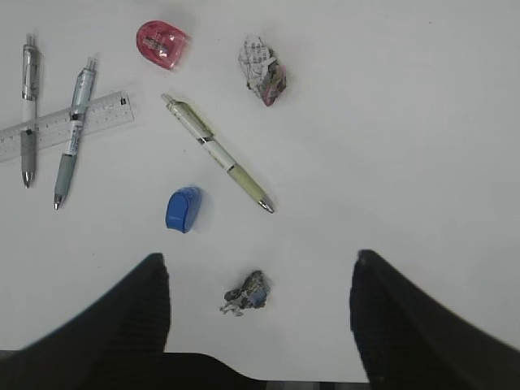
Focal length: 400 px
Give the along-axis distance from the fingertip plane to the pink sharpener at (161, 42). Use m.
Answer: Roughly 0.280m
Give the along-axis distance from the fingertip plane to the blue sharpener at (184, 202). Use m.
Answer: Roughly 0.203m
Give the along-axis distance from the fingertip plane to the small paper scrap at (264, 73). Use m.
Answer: Roughly 0.257m
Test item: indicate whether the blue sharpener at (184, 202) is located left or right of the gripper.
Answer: Left
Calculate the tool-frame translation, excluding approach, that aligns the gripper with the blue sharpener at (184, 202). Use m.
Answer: 0.058m to the left / 0.085m down
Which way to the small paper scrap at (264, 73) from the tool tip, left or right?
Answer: Right
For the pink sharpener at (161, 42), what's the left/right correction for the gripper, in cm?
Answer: 8.1cm to the left
